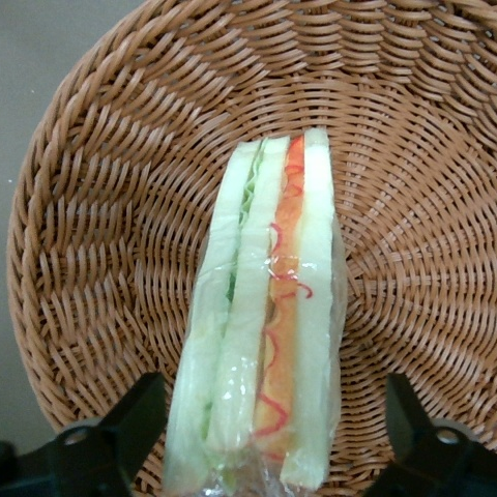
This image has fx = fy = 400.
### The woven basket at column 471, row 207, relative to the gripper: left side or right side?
right

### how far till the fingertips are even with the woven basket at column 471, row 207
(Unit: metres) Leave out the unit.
0.06

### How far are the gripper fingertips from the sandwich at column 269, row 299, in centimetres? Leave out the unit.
5

